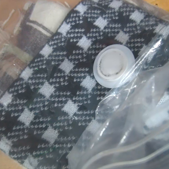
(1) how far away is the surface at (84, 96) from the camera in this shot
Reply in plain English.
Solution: Around 18.4 cm.
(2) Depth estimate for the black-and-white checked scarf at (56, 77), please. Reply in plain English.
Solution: 19.0 cm.
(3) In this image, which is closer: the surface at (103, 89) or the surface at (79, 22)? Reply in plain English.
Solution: Pretty sure it's the surface at (103, 89).
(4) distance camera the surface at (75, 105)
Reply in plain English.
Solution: Roughly 18.1 cm from the viewpoint.
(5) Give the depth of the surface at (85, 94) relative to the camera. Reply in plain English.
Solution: Estimated at 18.5 cm.
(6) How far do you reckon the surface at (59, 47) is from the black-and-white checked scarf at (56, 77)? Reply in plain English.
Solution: It comes to 4.0 cm.
